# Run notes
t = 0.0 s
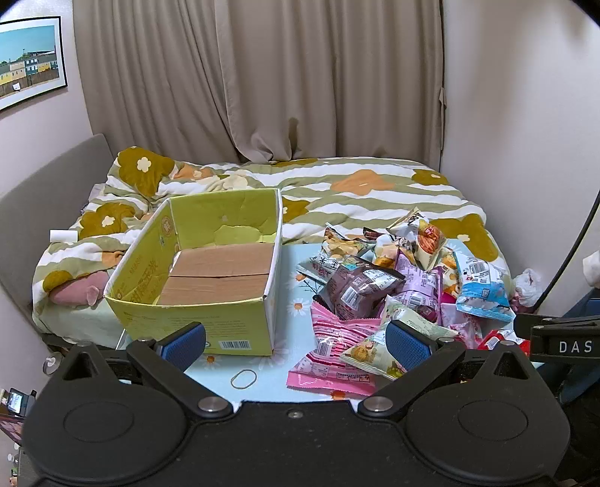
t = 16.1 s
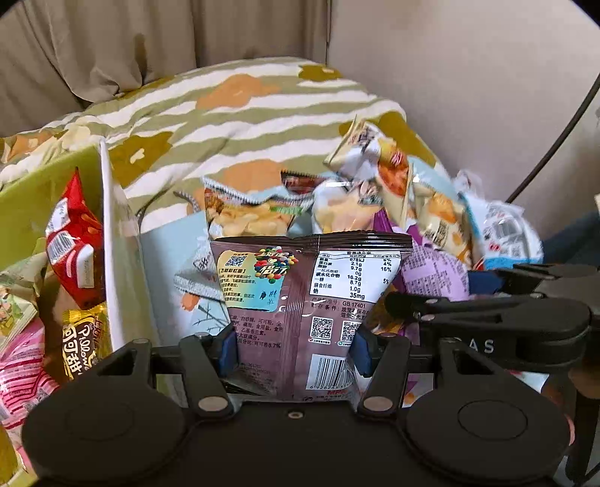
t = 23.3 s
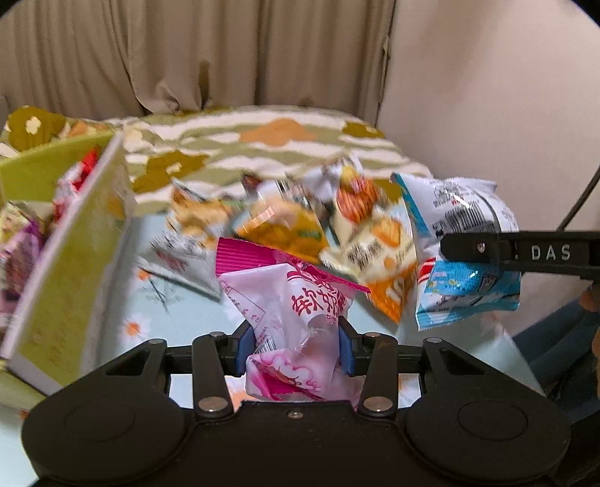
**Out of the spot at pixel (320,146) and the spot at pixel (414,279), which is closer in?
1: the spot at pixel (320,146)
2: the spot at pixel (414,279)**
2: the spot at pixel (414,279)

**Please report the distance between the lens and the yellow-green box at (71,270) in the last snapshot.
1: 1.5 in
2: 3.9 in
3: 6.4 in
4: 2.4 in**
3: 6.4 in

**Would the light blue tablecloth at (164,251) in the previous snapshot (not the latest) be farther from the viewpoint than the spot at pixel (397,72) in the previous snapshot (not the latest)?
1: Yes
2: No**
2: No

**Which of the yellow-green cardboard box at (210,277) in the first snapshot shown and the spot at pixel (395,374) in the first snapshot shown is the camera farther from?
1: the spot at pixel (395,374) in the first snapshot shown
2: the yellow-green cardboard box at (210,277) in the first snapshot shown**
2: the yellow-green cardboard box at (210,277) in the first snapshot shown

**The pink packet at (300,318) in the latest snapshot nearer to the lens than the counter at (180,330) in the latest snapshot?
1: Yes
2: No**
1: Yes

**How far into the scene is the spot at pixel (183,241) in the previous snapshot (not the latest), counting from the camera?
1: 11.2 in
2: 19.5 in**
1: 11.2 in

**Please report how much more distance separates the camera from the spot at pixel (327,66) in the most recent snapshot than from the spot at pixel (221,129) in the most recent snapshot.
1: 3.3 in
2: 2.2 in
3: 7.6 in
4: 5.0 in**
3: 7.6 in

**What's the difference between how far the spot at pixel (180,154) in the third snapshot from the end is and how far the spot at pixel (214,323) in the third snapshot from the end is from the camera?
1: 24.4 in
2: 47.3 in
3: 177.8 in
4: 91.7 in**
2: 47.3 in

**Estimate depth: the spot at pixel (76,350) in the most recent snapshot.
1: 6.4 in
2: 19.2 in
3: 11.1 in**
1: 6.4 in

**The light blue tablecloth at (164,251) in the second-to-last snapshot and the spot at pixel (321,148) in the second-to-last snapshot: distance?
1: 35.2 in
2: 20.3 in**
2: 20.3 in

